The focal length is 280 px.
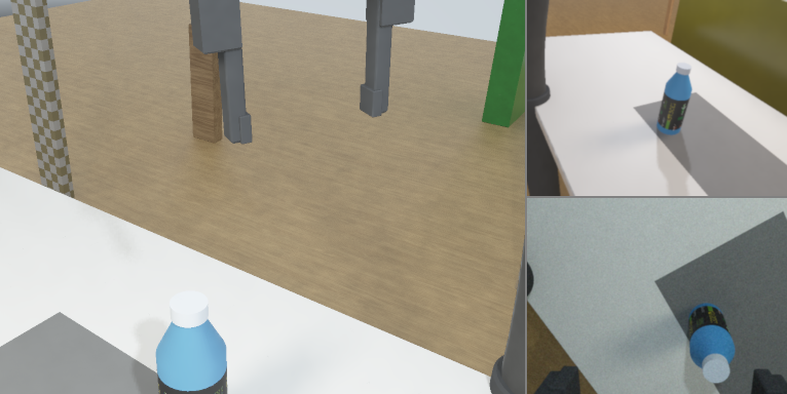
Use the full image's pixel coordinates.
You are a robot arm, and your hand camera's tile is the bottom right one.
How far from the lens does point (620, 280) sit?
45.9 centimetres

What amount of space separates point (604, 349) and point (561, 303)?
0.11m

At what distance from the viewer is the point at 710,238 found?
42.6 centimetres

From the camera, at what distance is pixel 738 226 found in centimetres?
41.7

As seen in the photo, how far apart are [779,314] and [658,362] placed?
0.723 feet

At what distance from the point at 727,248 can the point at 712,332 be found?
0.15m

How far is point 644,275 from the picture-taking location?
0.45 metres

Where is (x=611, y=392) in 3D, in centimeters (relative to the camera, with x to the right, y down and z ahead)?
(-8.6, 18.0, 52.0)

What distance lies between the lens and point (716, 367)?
1.006ft

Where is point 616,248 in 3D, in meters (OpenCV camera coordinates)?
(-0.065, -0.076, 0.445)

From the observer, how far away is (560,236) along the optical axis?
0.45 meters

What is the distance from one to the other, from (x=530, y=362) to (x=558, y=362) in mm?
129

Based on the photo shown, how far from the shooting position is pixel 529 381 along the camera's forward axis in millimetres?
1335

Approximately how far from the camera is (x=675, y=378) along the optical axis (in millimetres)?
499
